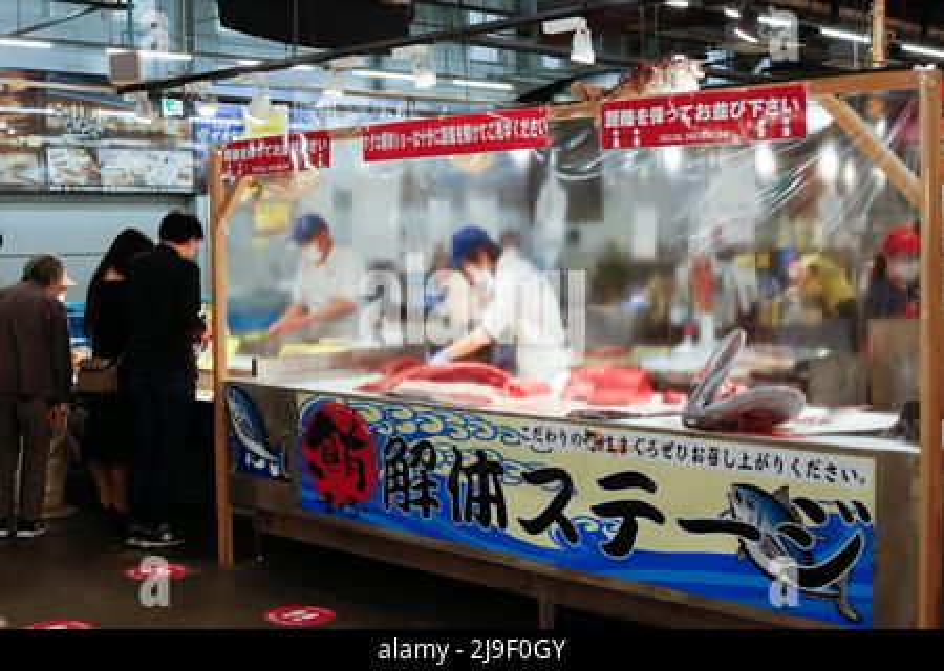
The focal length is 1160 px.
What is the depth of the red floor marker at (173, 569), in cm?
608.2
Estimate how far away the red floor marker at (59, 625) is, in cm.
524.6
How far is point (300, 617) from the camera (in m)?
5.340
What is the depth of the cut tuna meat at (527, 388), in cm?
548.4
